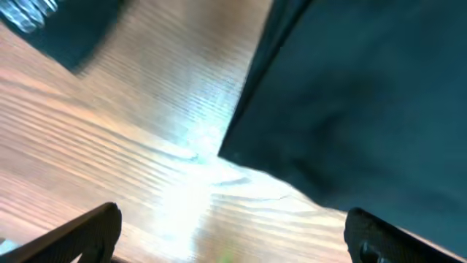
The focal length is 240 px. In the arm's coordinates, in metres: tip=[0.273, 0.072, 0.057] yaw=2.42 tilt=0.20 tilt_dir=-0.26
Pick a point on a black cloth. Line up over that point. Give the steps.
Black cloth: pixel (349, 123)
Where the gripper would land: (251, 132)
Error right in the image ≈ 0.056 m
Error up in the image ≈ 0.013 m
Image right, in the arm's axes = (cos(yaw), sin(yaw)) = (cos(2.42), sin(2.42)) = (-0.751, 0.661)
Image up, in the arm's axes = (-sin(yaw), cos(yaw)) = (-0.661, -0.751)
Move = error right × image right + error up × image up = 0.056 × (-0.751, 0.661) + 0.013 × (-0.661, -0.751) = (-0.051, 0.027) m
Goal = tip + move = (0.273, 0.072) + (-0.051, 0.027) = (0.222, 0.099) m
Length of the move = √((-0.051)² + 0.027²) = 0.058 m
Lined up already (within 0.02 m)? 0.058 ≥ 0.02, so no
